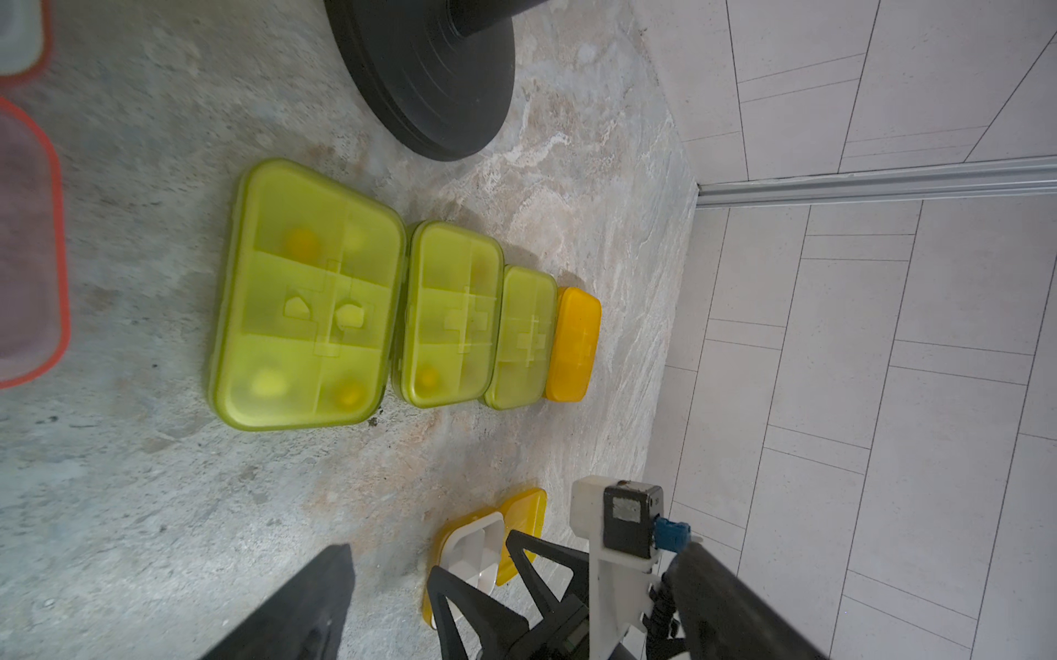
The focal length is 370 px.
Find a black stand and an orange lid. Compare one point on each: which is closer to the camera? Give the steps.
Black stand: pixel (427, 53), depth ≈ 17.1 cm
Orange lid: pixel (578, 324), depth ≈ 32.2 cm
Comparison: 17.1 < 32.2
Answer: black stand
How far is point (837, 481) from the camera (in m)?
0.549
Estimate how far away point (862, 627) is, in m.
0.517
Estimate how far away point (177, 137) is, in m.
0.122
